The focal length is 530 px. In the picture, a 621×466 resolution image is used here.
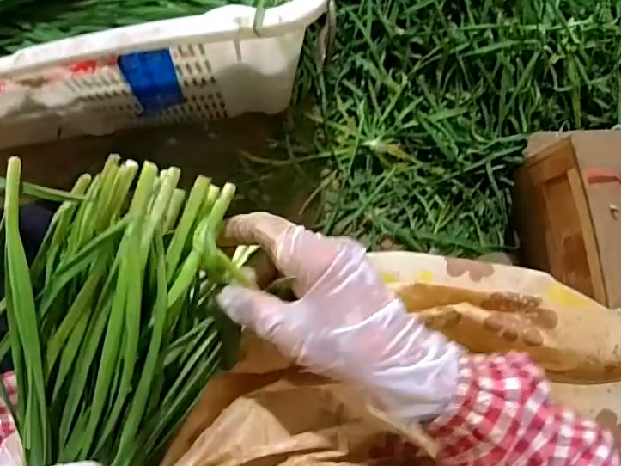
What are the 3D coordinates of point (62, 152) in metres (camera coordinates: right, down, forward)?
(-0.468, -0.170, 0.933)

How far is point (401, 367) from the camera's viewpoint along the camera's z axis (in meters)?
0.257

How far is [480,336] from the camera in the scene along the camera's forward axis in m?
0.377

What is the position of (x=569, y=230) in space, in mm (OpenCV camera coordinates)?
(336, -15, 622)

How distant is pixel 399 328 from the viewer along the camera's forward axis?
0.266 m

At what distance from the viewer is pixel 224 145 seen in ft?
2.703

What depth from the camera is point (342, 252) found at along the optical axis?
275mm

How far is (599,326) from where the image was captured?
1.205ft

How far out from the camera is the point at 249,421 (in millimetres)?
308

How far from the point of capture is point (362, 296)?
264mm

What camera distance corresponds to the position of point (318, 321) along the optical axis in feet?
0.871

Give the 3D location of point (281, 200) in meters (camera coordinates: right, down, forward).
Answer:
(-0.044, -0.050, 0.808)
